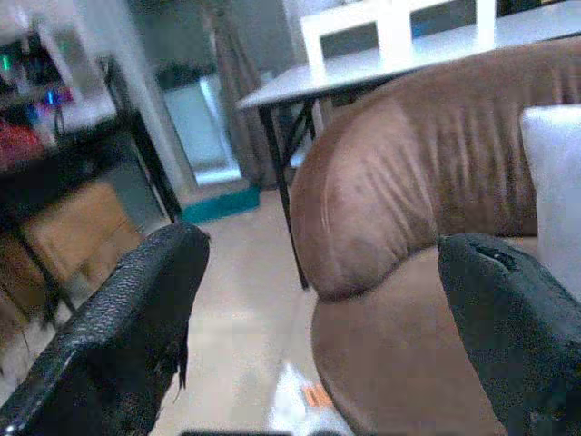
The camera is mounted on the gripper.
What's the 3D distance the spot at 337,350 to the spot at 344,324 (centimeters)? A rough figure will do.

5 cm

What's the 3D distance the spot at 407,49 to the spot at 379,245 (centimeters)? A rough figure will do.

79 cm

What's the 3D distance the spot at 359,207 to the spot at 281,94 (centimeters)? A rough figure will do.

46 cm

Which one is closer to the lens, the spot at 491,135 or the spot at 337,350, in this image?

the spot at 337,350

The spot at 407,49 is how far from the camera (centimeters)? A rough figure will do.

121 cm

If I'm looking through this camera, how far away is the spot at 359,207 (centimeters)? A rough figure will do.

71 cm

